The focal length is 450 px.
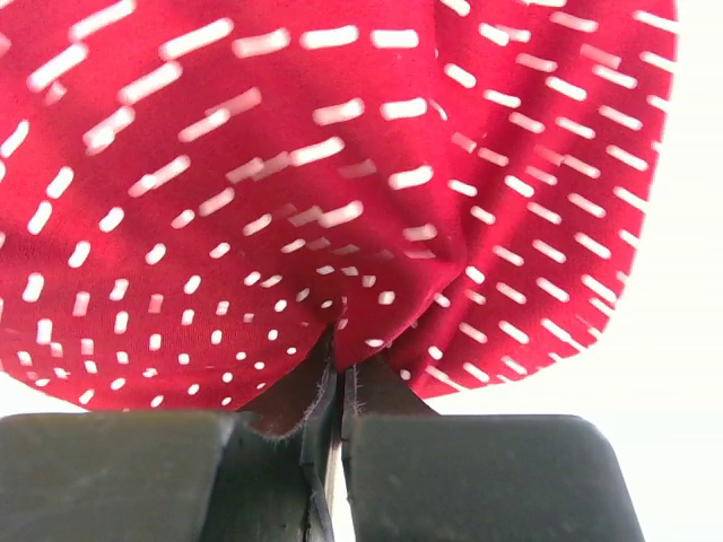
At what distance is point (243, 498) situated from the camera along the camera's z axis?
3.7 centimetres

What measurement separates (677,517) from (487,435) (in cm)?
34.8

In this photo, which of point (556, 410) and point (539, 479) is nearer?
point (539, 479)

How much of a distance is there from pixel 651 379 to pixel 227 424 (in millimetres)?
273

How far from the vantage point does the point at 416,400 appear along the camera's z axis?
3.18 inches

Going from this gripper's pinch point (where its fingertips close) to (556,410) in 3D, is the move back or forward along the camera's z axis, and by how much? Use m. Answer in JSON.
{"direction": "forward", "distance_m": 0.090}

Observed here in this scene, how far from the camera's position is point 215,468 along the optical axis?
31 mm

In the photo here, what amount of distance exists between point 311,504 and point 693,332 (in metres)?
0.252

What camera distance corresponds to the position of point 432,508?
30 mm

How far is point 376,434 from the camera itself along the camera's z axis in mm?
33

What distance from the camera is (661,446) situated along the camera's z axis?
263 mm

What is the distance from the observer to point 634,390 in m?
0.244

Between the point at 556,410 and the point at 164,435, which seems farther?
the point at 556,410

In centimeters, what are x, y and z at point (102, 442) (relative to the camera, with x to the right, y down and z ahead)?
(-1.9, 1.2, 3.2)

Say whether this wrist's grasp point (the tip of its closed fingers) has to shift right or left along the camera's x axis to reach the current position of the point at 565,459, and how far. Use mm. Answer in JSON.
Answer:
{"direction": "right", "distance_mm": 19}

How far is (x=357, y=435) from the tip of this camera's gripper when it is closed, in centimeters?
11.6

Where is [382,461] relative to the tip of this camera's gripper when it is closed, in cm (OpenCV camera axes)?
(0.7, -0.6, -11.8)

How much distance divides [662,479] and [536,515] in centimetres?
31.8

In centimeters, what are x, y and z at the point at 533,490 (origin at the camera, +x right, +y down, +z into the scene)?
(1.2, 1.5, 3.0)

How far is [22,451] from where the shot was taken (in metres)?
0.032

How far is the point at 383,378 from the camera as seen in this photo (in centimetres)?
9.4

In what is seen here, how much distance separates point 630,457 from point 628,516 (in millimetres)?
287

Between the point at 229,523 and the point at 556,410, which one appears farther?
the point at 556,410

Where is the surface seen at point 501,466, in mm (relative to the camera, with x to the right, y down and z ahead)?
(10, 14, 31)
